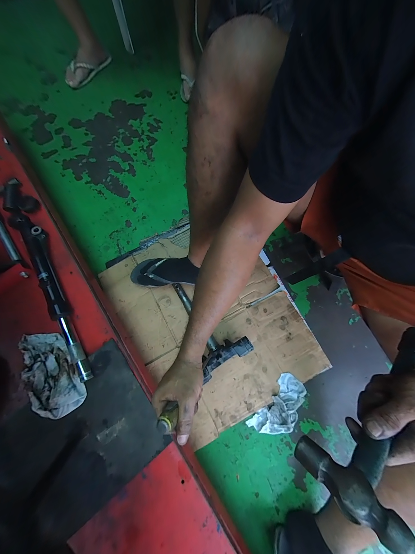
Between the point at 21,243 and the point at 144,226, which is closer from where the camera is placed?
the point at 21,243

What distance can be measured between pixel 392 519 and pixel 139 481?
43.0 centimetres

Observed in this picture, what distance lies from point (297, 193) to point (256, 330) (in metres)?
0.443

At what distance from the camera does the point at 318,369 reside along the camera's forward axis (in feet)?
1.766

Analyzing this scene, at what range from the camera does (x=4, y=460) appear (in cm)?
38.8

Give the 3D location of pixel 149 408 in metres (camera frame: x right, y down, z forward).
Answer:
(-0.128, 0.292, 0.401)

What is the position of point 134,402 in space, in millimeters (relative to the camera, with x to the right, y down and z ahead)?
(-166, 283, 409)

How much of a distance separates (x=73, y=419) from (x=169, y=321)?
1.002 feet

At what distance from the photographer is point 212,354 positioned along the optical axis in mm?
491

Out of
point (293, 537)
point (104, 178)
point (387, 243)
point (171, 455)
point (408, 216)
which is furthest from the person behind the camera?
point (104, 178)

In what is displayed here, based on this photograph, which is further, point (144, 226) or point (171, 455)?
point (144, 226)

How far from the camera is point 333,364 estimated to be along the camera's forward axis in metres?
0.554

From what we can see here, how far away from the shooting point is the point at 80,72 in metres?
0.817

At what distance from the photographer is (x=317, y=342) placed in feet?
1.830

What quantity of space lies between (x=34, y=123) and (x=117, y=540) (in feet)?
4.638

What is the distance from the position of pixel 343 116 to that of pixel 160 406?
1.349 feet

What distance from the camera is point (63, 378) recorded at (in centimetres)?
40.4

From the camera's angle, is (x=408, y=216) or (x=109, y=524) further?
(x=109, y=524)

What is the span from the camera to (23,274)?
18.48 inches

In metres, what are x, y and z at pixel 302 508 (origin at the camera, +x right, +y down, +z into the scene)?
(0.248, 0.604, 0.472)

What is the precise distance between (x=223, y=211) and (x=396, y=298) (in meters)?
0.386

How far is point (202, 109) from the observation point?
25.0cm

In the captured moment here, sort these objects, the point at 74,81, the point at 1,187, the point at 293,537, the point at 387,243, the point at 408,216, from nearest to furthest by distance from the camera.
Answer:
the point at 408,216, the point at 387,243, the point at 293,537, the point at 1,187, the point at 74,81
